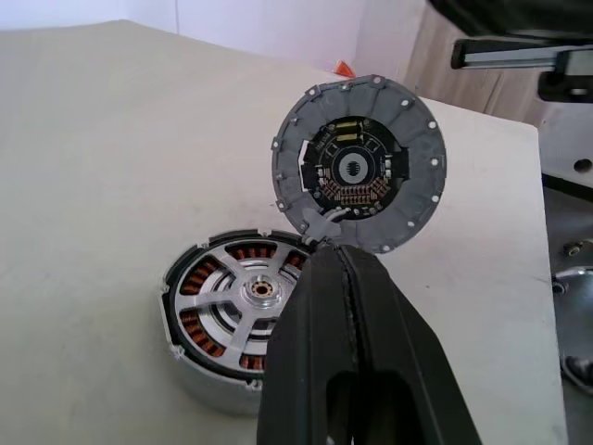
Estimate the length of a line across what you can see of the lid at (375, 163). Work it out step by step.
True size ≈ 8.0 cm
Edge pixels: (276, 135), (444, 183)
Size in pixels = sqrt((444 - 276)^2 + (183 - 135)^2) = 175 px
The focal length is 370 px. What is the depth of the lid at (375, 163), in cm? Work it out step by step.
Depth = focal length * true size / size in pixels = 370 * 8.0 / 175 = 16.9 cm
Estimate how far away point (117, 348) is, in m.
0.158
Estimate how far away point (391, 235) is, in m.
0.166
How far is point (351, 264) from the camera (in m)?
0.080
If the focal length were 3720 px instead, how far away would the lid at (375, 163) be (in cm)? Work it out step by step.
Depth = focal length * true size / size in pixels = 3720 * 8.0 / 175 = 170.1 cm
